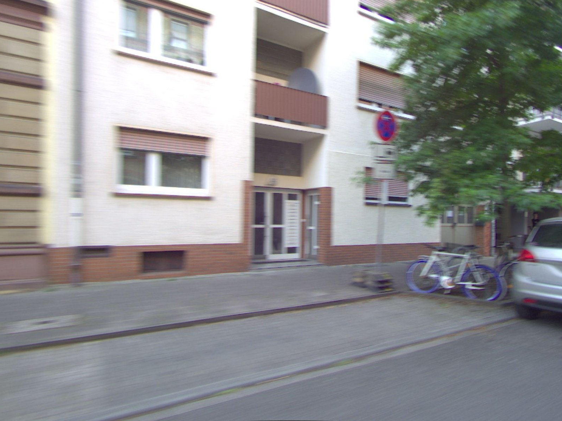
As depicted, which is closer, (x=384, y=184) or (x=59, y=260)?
(x=59, y=260)

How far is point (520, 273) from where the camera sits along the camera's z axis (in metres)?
5.12

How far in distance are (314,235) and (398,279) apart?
11.1ft

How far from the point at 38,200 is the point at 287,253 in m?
6.36

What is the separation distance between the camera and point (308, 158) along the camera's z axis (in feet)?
33.9

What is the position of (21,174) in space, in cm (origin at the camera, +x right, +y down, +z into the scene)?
(-465, -62, 636)

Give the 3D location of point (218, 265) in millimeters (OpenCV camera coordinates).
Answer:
(-1457, 1244, 8172)

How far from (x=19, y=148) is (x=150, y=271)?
3.22 m

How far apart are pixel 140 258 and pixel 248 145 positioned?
3.49 meters

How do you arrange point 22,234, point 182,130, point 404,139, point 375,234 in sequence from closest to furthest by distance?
point 22,234 → point 182,130 → point 404,139 → point 375,234

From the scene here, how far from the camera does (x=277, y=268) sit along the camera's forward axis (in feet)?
28.6

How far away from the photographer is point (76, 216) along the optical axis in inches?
265

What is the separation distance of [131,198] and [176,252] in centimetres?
148

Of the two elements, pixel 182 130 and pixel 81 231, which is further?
pixel 182 130

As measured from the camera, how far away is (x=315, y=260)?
32.2ft

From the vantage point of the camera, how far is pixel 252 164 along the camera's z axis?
987 centimetres

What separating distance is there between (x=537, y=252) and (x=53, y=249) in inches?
321

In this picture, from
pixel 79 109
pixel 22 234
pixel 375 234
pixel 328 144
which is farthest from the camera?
pixel 375 234

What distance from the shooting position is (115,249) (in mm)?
7144

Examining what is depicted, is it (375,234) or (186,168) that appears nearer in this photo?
(186,168)

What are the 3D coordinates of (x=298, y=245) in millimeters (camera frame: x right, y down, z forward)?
(562, 1055, 10749)

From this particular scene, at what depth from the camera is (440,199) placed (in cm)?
609

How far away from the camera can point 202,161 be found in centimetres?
811
